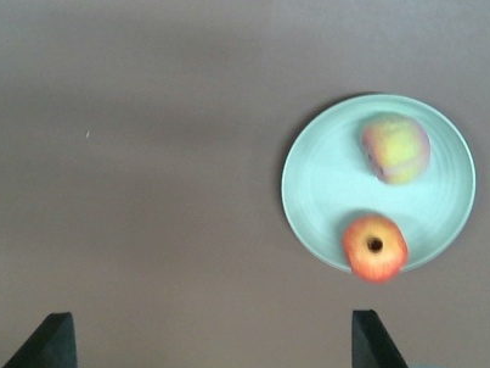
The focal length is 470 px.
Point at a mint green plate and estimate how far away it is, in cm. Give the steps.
Location: (330, 184)
Opposite edges: (281, 184), (474, 180)
Size in pixels = sqrt((474 - 281)**2 + (184 - 180)**2) = 193 px
True size ~ 22.8 cm
Distance from the camera = focal length * true size / size in pixels = 470 * 22.8 / 193 = 55.5 cm
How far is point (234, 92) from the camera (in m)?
0.57
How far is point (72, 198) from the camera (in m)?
0.64
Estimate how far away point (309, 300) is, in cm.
63.6
